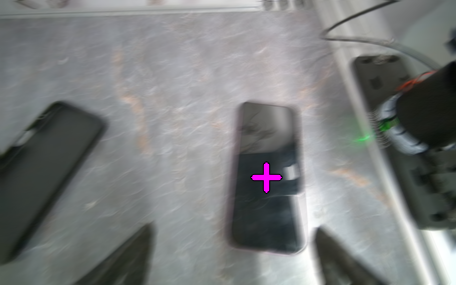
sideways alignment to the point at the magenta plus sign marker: Right: 4 centimetres.
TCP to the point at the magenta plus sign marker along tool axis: 7 centimetres.
